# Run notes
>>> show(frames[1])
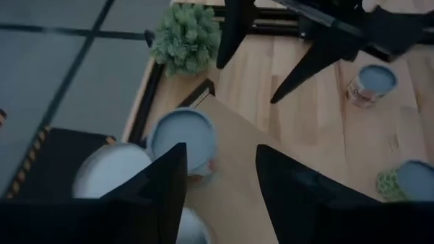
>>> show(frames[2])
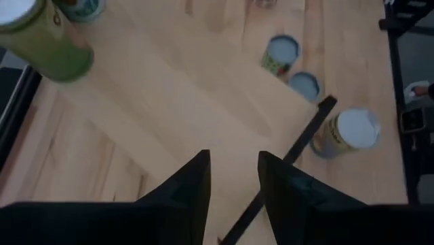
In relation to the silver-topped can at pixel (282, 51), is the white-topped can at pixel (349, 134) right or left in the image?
right

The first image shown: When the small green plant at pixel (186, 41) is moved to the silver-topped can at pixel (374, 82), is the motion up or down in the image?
down

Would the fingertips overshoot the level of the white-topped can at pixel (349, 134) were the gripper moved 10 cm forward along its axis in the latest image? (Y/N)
N

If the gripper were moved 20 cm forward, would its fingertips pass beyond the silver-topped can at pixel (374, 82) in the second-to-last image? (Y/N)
N

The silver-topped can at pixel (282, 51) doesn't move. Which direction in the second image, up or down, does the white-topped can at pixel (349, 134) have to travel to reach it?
up

